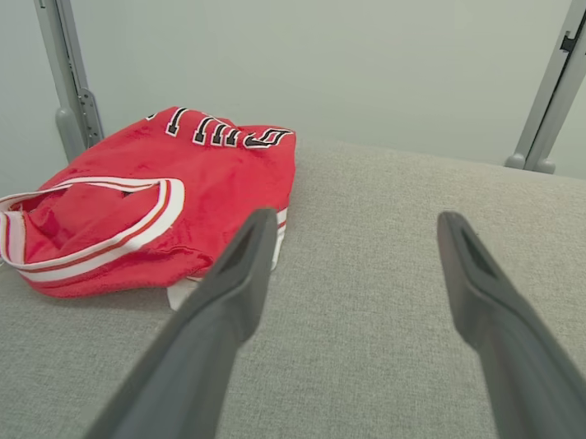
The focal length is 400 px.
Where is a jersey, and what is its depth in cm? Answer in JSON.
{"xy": [146, 199], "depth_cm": 30.1}
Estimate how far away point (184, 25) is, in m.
0.804
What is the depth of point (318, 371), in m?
0.257
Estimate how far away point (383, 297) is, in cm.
30.8
